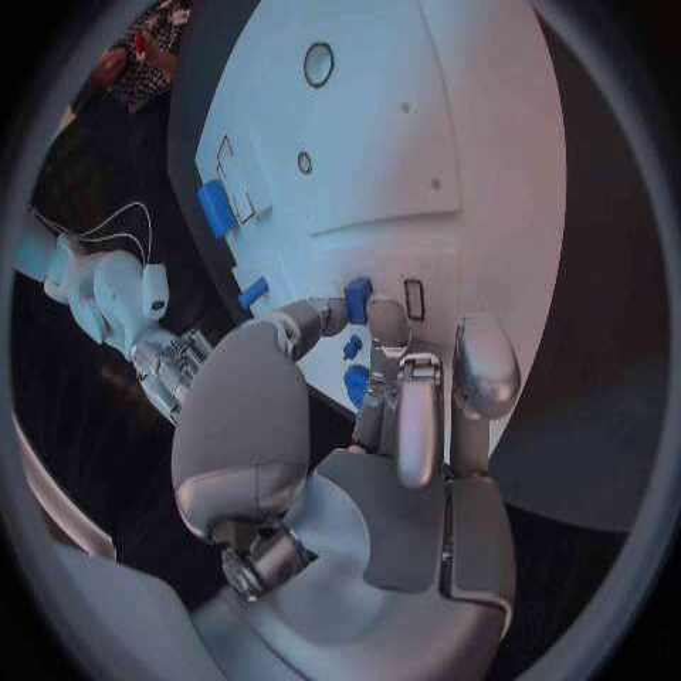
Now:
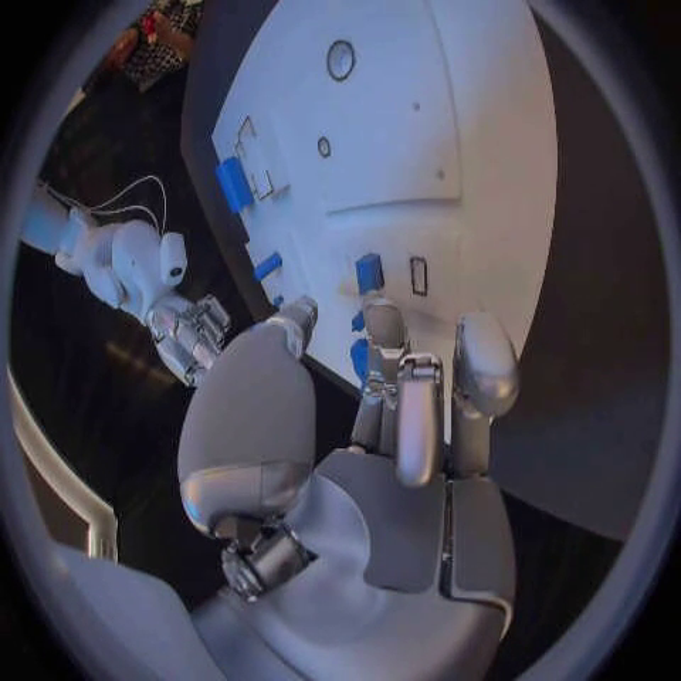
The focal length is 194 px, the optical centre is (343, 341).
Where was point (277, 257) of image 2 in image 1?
[263, 283]
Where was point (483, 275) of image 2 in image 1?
[486, 295]
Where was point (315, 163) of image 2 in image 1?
[296, 181]
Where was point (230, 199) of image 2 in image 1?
[213, 223]
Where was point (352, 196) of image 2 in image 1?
[338, 215]
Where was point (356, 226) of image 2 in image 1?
[344, 247]
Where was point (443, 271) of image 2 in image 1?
[441, 293]
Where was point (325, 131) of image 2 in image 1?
[305, 144]
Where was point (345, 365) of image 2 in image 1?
[339, 392]
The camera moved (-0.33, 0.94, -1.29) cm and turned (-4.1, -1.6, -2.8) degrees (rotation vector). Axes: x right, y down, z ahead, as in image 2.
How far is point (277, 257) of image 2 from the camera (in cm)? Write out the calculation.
Same point in image 1: (263, 283)
Lens distortion: too large to triangulate
Depth by eye ~ 22.8 cm
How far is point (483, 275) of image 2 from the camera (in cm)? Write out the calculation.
Same point in image 1: (486, 295)
Lens distortion: too large to triangulate
Depth by eye ~ 9.6 cm
